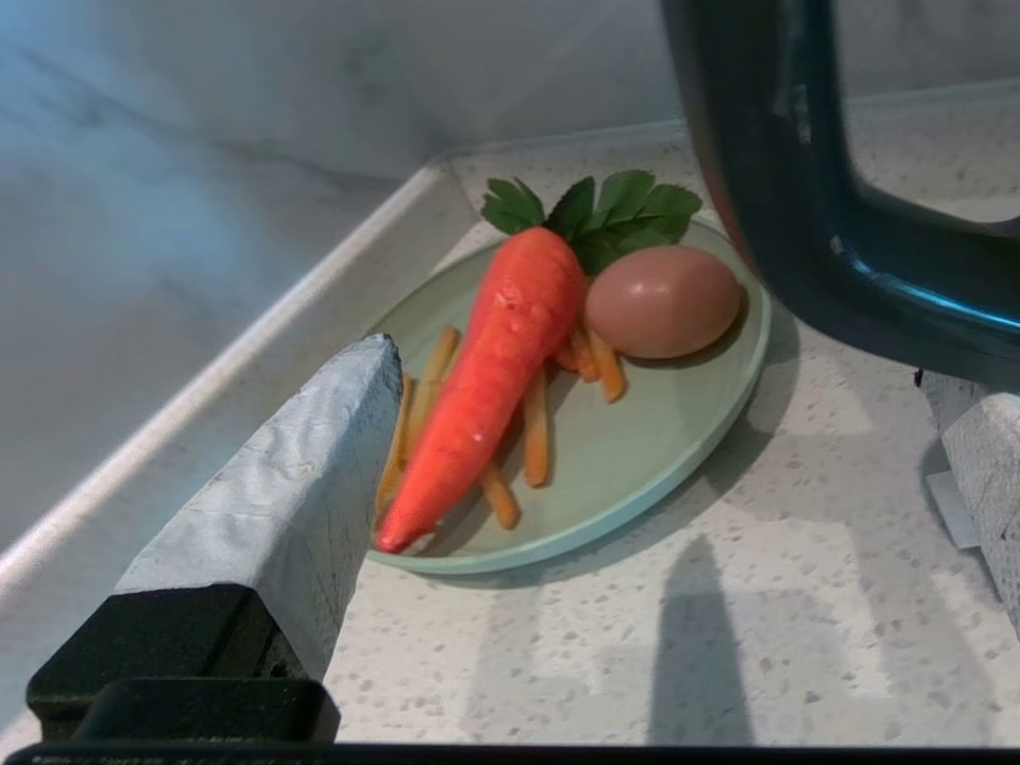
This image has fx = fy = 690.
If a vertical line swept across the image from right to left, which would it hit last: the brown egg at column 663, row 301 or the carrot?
the carrot
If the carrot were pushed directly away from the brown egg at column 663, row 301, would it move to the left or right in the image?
left
